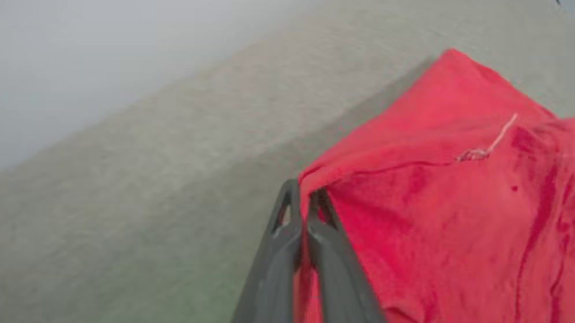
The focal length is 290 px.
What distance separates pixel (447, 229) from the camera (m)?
Roughly 0.173 m from the viewpoint.

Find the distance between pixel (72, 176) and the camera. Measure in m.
Depth: 0.170 m.

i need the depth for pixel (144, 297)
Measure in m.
Around 0.151 m.

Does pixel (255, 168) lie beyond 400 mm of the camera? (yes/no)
no

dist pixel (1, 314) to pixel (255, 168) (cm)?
Somewhere around 14.4 cm.

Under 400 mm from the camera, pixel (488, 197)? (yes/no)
yes

